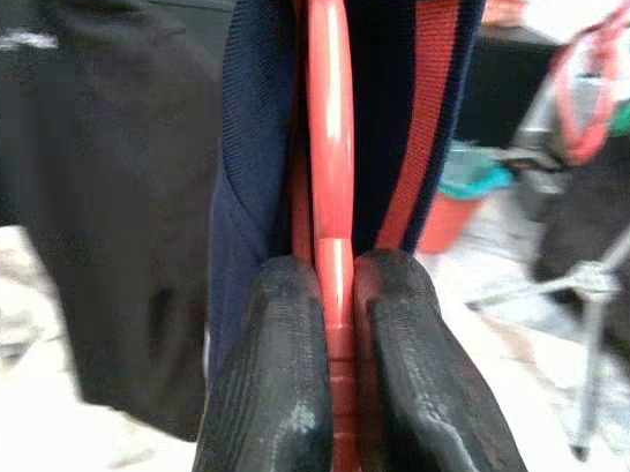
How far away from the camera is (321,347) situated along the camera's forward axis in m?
0.064

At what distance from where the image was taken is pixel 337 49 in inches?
3.64

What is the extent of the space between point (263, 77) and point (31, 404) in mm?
948

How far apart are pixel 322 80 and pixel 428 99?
0.091 feet

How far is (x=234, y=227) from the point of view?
0.372ft

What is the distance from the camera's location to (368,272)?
0.269ft

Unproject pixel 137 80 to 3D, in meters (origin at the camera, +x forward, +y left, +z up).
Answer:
(0.339, 0.130, 0.114)

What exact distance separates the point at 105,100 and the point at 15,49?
109 mm

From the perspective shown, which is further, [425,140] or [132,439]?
[132,439]

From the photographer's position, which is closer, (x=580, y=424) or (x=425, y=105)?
(x=425, y=105)

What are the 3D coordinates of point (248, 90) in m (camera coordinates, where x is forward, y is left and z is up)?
(0.107, 0.015, 0.033)

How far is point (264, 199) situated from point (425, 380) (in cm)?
6.7

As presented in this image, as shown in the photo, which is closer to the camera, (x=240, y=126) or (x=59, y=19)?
(x=240, y=126)

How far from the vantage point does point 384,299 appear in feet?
0.236

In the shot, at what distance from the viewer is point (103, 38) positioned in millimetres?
334

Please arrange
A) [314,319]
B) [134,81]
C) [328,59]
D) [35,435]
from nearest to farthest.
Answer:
1. [314,319]
2. [328,59]
3. [134,81]
4. [35,435]

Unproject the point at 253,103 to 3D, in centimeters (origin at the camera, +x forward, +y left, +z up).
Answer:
(10.8, 1.4, 3.1)

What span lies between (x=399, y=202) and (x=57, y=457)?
902 mm

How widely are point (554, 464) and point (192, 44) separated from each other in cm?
103.7

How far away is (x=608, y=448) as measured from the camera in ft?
3.300

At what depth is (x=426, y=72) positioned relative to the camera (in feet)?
0.344

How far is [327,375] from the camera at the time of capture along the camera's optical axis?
0.061m

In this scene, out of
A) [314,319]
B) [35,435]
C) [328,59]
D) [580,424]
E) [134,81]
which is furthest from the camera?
[580,424]
